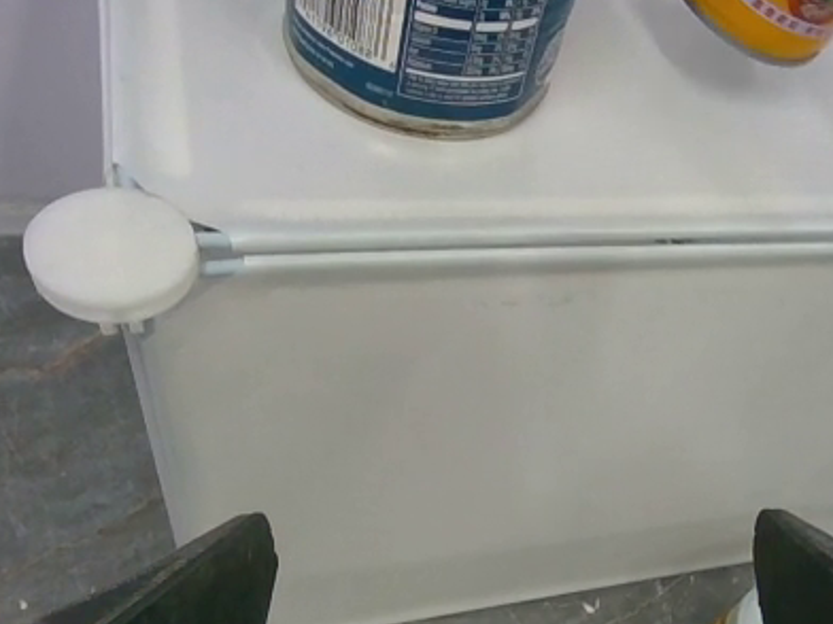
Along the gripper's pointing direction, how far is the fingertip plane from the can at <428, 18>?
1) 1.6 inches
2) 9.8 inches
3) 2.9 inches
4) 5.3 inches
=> 4
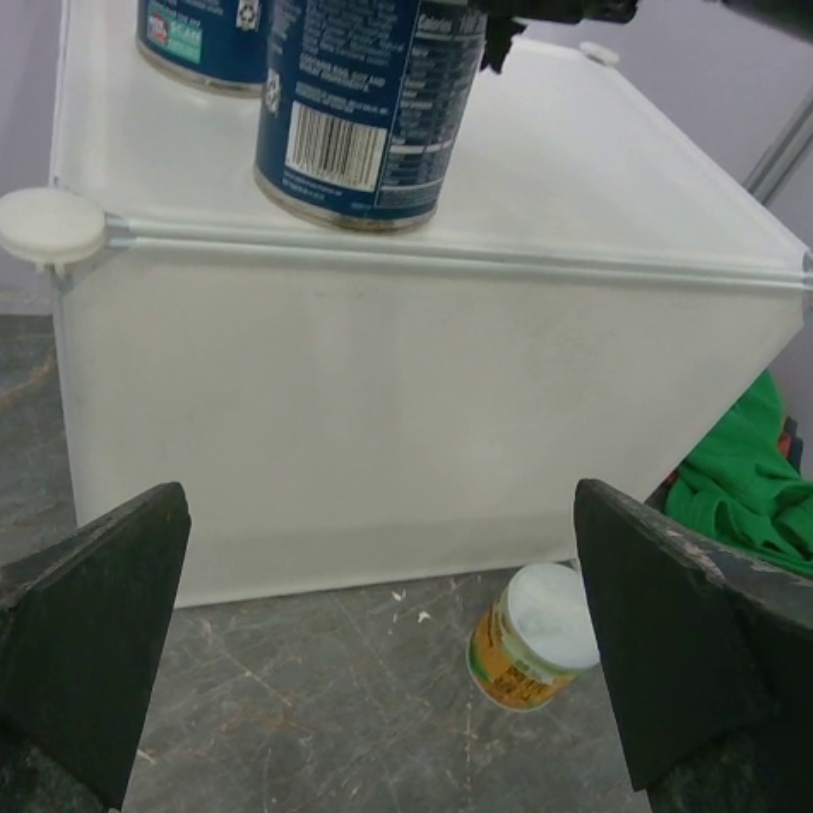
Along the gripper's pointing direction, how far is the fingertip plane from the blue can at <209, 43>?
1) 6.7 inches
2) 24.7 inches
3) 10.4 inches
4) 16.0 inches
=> 3
